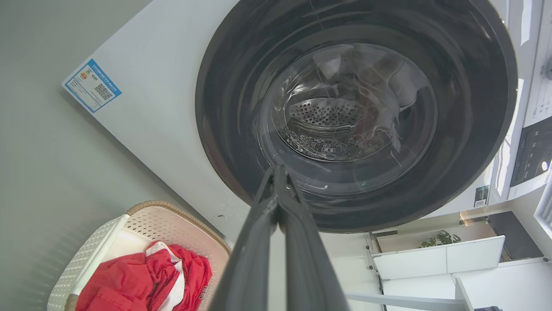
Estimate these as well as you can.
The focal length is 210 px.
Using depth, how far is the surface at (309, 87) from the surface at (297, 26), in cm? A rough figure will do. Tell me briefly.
Around 11 centimetres, point to point.

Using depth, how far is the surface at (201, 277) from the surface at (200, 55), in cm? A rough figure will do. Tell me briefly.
Around 46 centimetres, point to point.

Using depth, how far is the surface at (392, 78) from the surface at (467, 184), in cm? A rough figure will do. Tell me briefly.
Around 23 centimetres, point to point.

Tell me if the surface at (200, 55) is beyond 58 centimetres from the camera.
No.

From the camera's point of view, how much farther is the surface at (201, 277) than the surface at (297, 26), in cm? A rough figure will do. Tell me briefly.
23 centimetres, approximately.

